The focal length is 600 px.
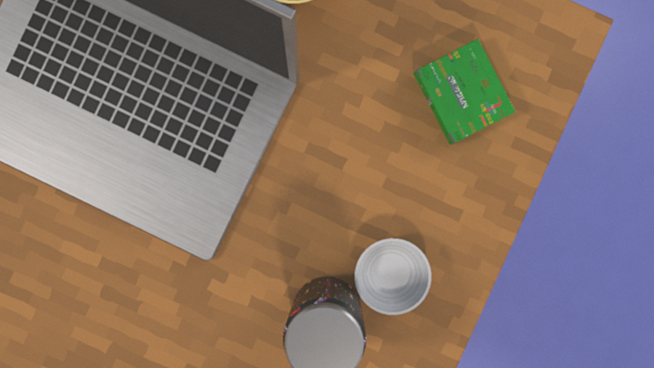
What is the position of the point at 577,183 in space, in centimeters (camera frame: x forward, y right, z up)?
(146.7, 61.6, 0.1)

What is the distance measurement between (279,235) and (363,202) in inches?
4.08

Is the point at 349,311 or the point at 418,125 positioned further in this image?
the point at 418,125

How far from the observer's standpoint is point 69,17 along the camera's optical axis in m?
0.67

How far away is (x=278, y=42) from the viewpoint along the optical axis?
0.54 m

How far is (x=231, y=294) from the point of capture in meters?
0.69

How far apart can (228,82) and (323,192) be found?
0.538 feet

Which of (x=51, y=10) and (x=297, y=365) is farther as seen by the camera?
(x=51, y=10)

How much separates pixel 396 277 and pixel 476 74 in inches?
9.57

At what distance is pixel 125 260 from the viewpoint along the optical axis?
691mm

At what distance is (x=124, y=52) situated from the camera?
0.67 meters

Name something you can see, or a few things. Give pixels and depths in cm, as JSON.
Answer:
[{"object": "laptop", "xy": [136, 93], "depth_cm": 67.4}, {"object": "box", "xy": [463, 92], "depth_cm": 65.4}, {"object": "bowl", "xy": [392, 276], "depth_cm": 68.2}, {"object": "jar", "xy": [324, 331], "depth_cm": 54.8}]

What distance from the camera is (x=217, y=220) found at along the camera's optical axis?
67.6 cm

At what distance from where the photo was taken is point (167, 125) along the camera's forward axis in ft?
2.21

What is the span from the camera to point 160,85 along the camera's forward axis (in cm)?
67.3

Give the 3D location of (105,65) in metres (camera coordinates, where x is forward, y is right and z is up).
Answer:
(0.675, -0.249, 0.134)

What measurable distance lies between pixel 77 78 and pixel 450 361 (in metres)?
0.53
